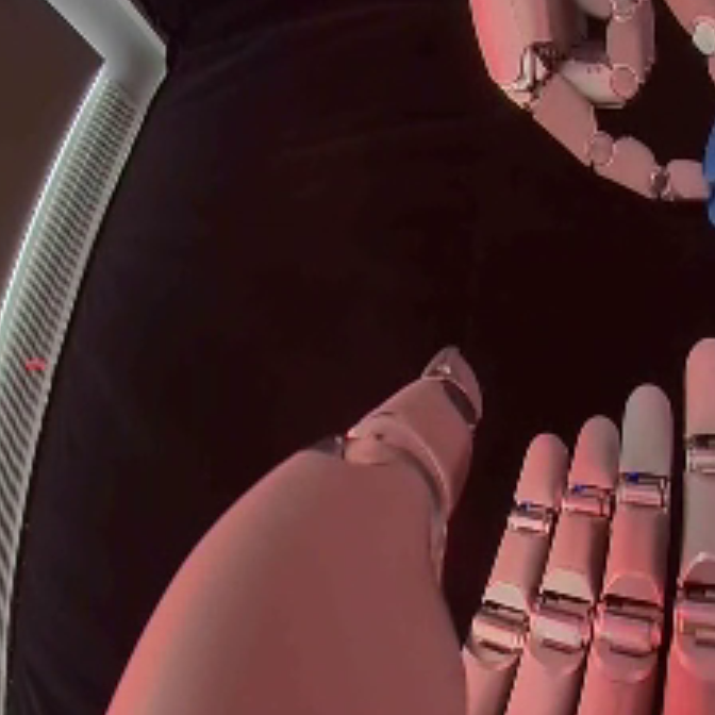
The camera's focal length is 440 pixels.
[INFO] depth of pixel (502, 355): 723 mm
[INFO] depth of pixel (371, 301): 876 mm
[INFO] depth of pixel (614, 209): 751 mm
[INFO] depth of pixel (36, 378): 1283 mm
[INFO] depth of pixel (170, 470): 942 mm
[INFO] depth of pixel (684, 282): 643 mm
